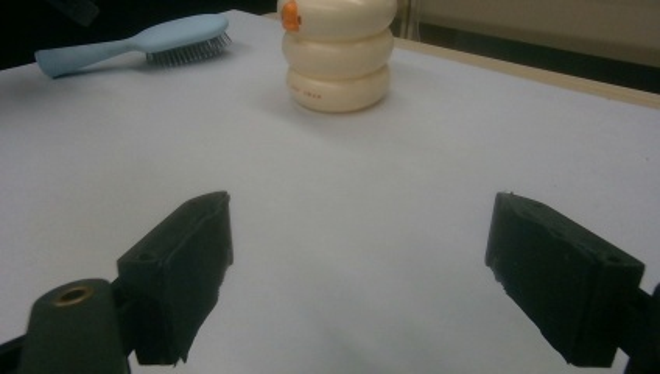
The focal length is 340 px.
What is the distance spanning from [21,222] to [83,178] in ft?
0.16

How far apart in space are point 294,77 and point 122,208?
180 mm

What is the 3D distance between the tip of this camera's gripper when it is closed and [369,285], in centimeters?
8.4

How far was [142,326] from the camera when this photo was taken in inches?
2.54

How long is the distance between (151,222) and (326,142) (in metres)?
0.14

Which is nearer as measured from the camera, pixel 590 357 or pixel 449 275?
pixel 590 357

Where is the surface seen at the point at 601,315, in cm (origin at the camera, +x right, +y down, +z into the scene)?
(5.4, 2.5, 6.6)

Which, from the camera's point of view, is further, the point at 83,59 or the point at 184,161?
the point at 83,59

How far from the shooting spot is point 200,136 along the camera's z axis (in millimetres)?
297

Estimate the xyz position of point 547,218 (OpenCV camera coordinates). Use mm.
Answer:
(51, 8, 79)

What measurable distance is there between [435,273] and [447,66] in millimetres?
299

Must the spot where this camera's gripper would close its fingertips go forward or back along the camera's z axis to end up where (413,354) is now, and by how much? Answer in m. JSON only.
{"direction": "forward", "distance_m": 0.041}

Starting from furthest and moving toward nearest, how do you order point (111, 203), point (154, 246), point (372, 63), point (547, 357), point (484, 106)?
point (484, 106) → point (372, 63) → point (111, 203) → point (547, 357) → point (154, 246)

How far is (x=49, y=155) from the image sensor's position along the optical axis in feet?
0.92

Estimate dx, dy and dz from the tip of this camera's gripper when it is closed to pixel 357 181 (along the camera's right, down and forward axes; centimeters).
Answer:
(1.1, -1.0, 13.4)

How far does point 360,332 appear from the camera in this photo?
162 mm

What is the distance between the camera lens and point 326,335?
16.2cm

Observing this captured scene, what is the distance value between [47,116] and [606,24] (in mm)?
1656

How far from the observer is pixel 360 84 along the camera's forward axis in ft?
0.99

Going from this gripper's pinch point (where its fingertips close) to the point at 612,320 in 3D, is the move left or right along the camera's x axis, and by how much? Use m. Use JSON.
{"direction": "right", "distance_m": 0.047}

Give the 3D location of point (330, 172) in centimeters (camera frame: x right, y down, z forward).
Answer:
(0.1, -1.1, 25.5)

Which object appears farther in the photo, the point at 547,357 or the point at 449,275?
the point at 449,275

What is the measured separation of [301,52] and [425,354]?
24.3 cm

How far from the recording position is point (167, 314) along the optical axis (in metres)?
0.06

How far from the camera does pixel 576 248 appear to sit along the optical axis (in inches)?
2.69

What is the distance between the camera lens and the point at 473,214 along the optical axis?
21.9 cm

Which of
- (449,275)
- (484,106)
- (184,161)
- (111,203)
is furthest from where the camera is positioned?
(484,106)
